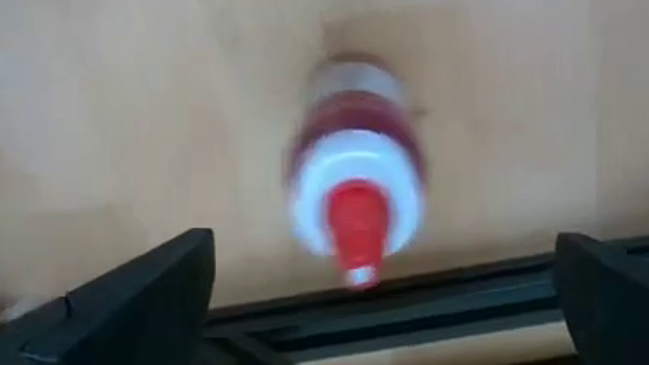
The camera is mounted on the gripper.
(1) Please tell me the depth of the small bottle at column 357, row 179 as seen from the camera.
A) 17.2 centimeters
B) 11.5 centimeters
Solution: B
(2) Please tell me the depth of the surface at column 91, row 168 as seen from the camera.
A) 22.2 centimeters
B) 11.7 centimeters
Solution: A
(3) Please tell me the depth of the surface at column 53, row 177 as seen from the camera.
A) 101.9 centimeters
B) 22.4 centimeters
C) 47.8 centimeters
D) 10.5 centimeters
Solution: B
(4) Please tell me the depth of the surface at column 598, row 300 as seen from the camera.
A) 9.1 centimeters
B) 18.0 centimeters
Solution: A
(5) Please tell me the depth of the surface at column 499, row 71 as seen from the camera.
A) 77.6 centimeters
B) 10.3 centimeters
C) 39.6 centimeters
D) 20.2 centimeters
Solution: D
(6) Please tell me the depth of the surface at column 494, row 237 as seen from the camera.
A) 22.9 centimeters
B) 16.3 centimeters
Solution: A
